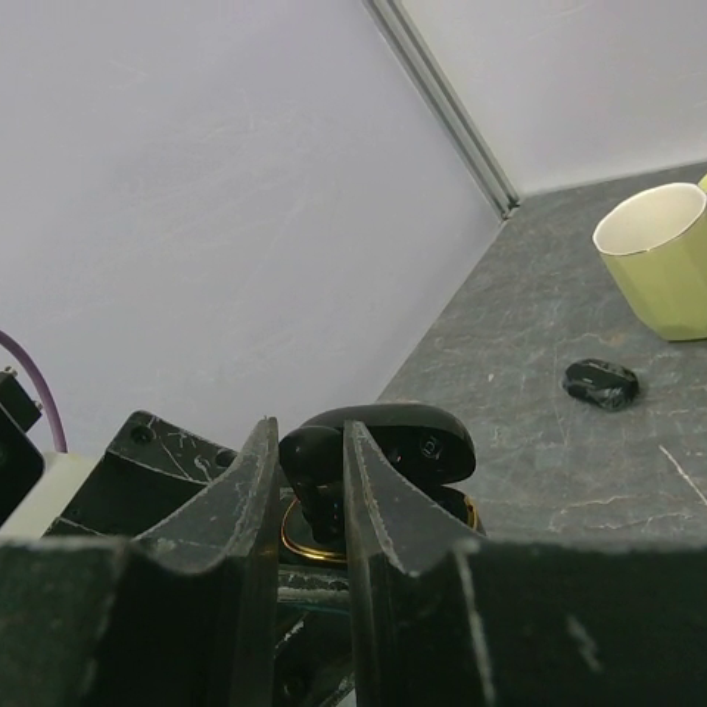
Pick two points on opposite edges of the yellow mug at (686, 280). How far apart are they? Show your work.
True size ≈ 12.7 cm
Edges: (660, 186), (702, 338)
Size in the image = √((702 − 660)² + (338 − 186)²) = 158 px
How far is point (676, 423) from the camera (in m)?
0.433
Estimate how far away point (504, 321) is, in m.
0.663
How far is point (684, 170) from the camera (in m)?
0.641
